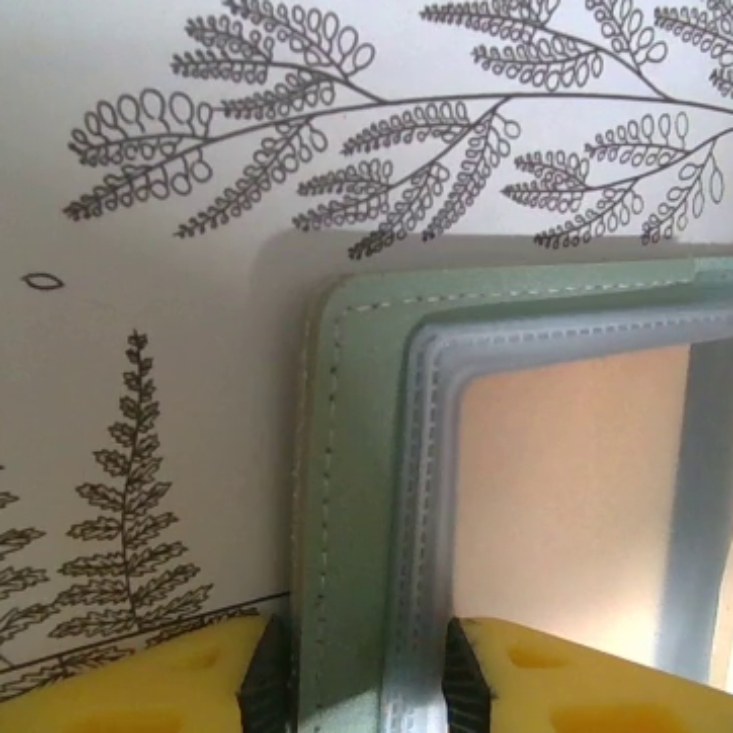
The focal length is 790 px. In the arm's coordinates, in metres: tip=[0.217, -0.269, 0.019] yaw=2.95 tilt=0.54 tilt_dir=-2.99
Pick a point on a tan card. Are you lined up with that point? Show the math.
Tan card: pixel (569, 484)
Spot straight below the gripper: (364, 648)
Gap right in the image ≈ 0.030 m
Gap up in the image ≈ 0.015 m
Image right, in the arm's axes = (cos(yaw), sin(yaw)) = (cos(2.95), sin(2.95)) = (-0.982, 0.190)
Image up, in the arm's axes = (-sin(yaw), cos(yaw)) = (-0.190, -0.982)
Move = gap right × image right + gap up × image up = 0.030 × (-0.982, 0.190) + 0.015 × (-0.190, -0.982) = (-0.032, -0.009) m
New position = tip + move = (0.217, -0.269) + (-0.032, -0.009) = (0.185, -0.278) m
Length of the move = √((-0.032)² + (-0.009)²) = 0.033 m
Lined up (within 0.02 m)? 0.033 ≥ 0.02, so no
